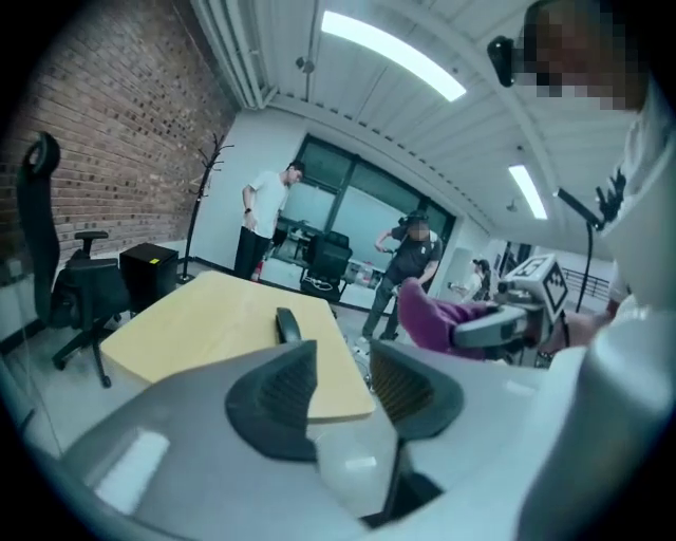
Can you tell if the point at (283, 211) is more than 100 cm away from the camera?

Yes

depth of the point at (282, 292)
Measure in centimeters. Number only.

76.3

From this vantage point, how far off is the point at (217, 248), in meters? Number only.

2.111

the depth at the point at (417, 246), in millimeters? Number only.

1490

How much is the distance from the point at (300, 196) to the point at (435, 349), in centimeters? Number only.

279.7

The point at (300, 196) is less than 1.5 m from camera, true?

No

